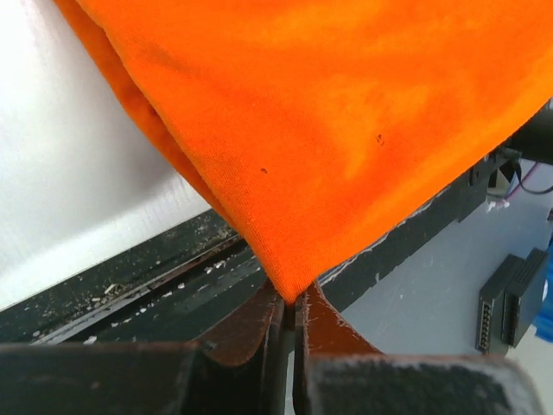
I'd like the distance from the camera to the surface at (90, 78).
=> about 155 millimeters
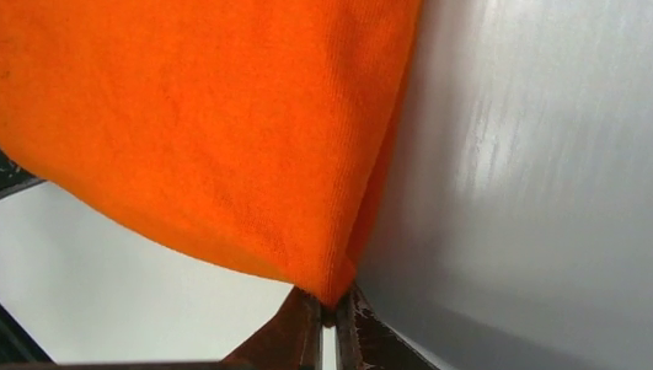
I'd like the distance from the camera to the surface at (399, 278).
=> about 137 millimeters
